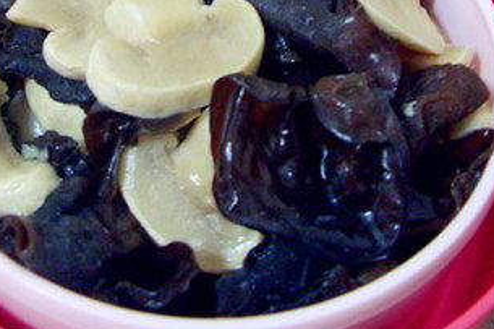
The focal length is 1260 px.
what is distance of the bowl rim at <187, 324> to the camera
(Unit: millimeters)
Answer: approx. 229 millimeters
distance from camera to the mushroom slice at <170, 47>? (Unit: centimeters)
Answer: approx. 26.5 centimeters
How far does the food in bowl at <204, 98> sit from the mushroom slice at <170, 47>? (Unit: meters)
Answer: approx. 0.013 meters
